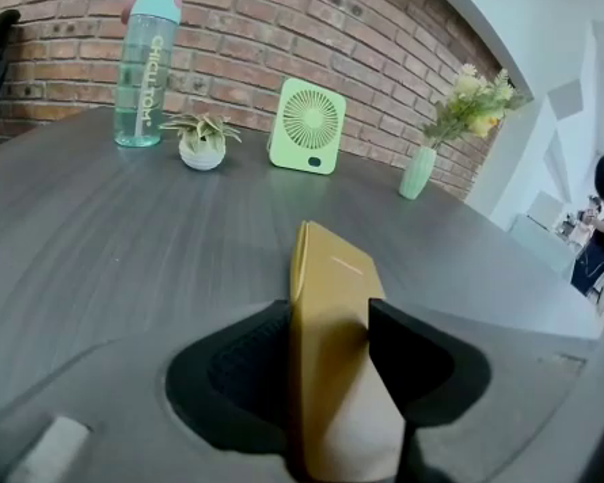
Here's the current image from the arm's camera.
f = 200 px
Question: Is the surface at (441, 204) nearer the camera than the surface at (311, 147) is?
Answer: no

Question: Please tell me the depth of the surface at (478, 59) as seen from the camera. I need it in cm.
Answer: approximately 45.1 centimeters

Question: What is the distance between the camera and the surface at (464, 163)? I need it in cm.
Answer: approximately 81.5 centimeters

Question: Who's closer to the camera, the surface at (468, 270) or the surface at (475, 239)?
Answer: the surface at (468, 270)

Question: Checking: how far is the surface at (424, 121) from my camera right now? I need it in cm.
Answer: approximately 62.6 centimeters

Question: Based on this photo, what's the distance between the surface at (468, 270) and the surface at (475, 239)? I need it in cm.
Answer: approximately 17.3 centimeters

